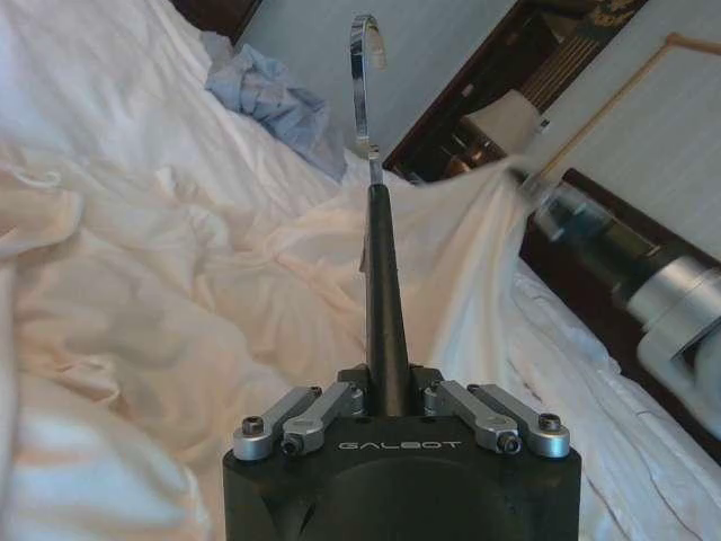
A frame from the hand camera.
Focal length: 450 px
From the viewpoint of this photo, the spot at (107, 364) is 27 centimeters away.
Measured in 3D, the distance from the spot at (107, 364) to the spot at (397, 17) is 351 centimeters.
In the comparison between the spot at (524, 64) and the spot at (687, 44), the closer to the camera is the spot at (687, 44).
Between the spot at (601, 175) and the spot at (60, 171), the greater distance from the camera belongs to the spot at (601, 175).
From the lens, the spot at (397, 17) is about 318 centimeters away.
The range from the camera to the spot at (390, 116) is 359 centimeters.
The spot at (687, 44) lies at a distance from the spot at (60, 171) of about 276 centimeters.
